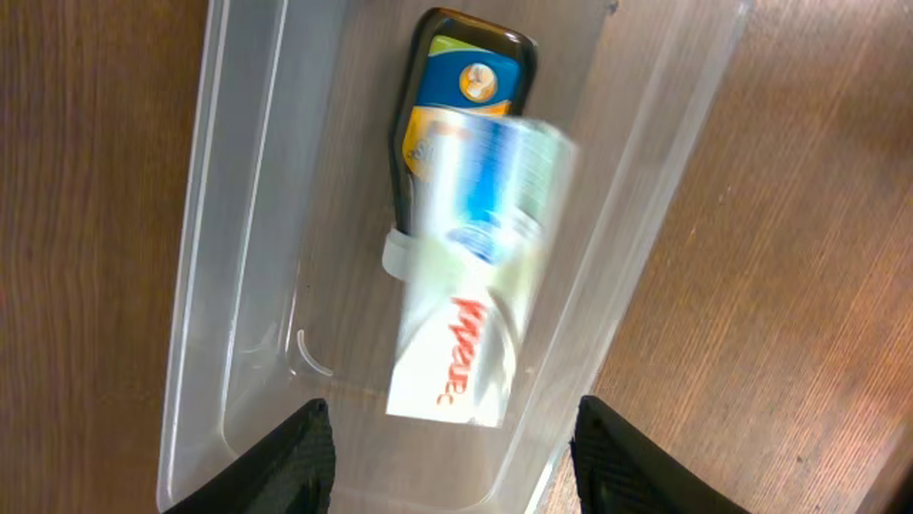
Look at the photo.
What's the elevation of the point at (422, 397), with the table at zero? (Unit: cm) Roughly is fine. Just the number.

5

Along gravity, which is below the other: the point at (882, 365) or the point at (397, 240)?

point at (882, 365)

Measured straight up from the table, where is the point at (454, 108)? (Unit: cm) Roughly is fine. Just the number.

5

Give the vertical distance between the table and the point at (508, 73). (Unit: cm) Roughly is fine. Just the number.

5

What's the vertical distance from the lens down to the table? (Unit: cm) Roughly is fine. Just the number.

23

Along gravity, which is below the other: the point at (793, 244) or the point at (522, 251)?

point at (793, 244)

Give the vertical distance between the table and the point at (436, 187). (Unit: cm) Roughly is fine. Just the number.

6

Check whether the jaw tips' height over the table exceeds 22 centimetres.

No

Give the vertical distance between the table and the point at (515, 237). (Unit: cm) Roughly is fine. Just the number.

6

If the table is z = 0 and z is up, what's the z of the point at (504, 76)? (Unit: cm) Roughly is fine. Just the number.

5

